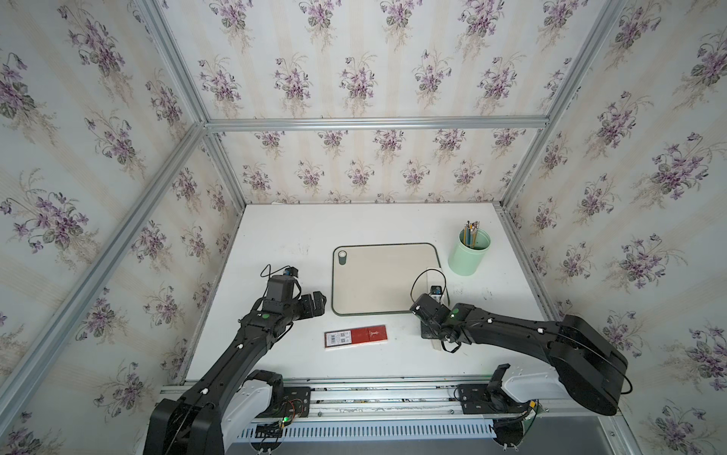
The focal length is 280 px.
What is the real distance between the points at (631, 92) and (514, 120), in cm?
30.7
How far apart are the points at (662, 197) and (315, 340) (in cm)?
98.0
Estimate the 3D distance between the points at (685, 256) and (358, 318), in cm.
82.4
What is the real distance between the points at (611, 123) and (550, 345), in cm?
69.8
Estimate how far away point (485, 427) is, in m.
0.71
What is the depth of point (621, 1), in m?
0.71
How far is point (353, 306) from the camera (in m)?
0.92
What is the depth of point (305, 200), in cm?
124.9
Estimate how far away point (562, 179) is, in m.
0.95
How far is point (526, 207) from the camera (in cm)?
114.5
